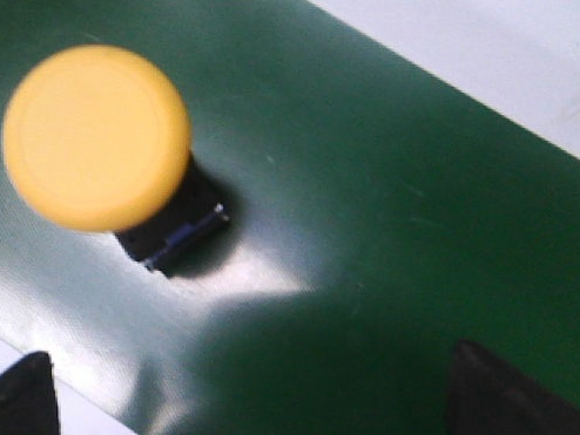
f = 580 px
Query: 2 cm wide hole, the yellow button at 96,124 pass or not
Result: no
Query: Give me the range from the camera to the yellow button at 96,124.
Result: approximately 10.2 cm
